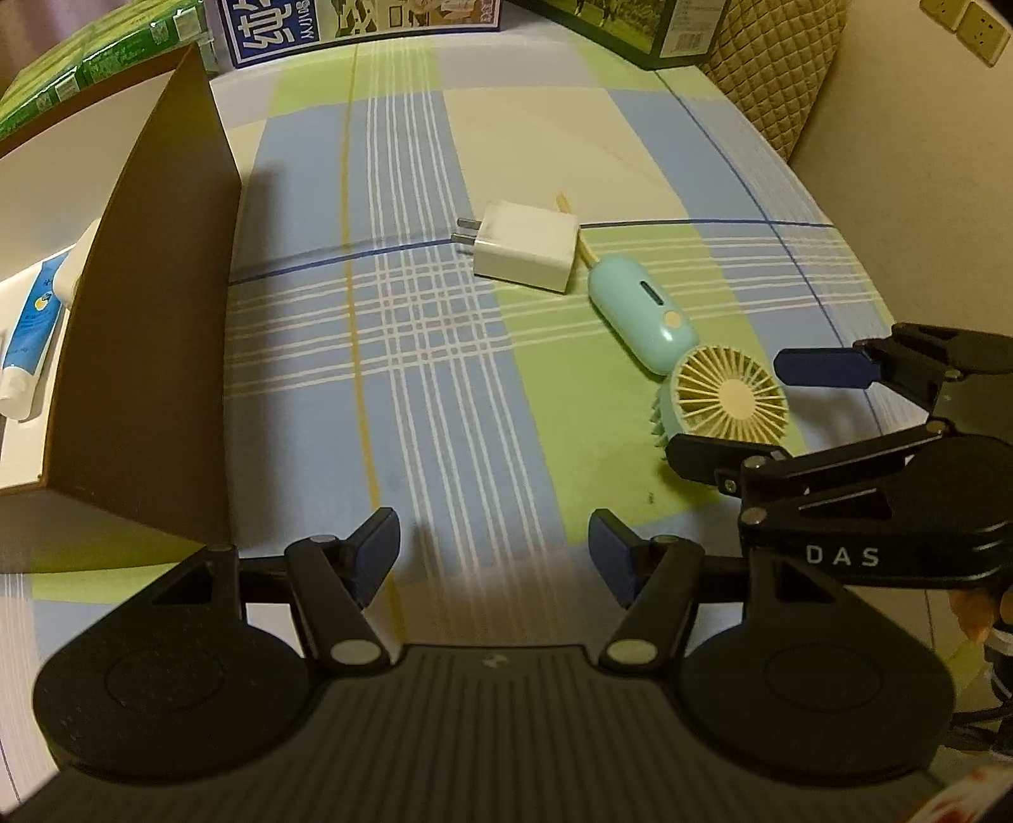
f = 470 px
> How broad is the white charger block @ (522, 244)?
About 5.1 cm, judging by the image.
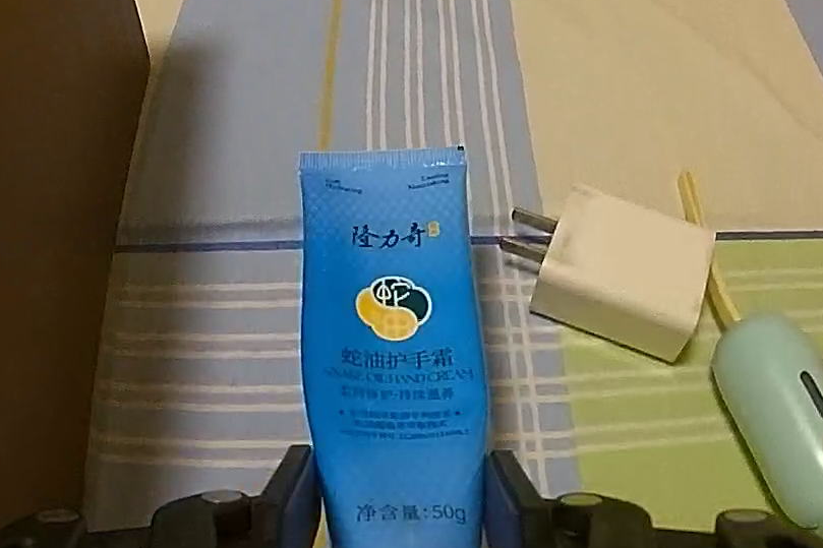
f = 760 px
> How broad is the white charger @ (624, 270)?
About 4.4 cm, judging by the image.
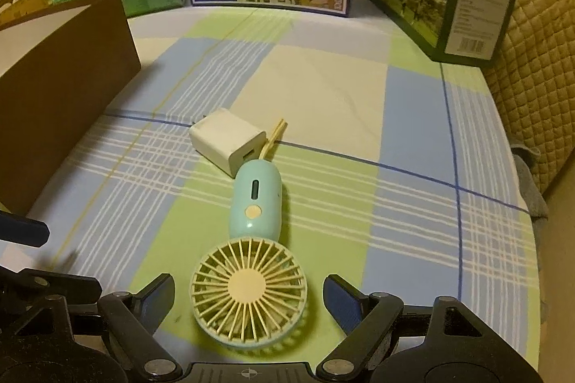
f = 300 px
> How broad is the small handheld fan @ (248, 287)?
About 6.2 cm, judging by the image.
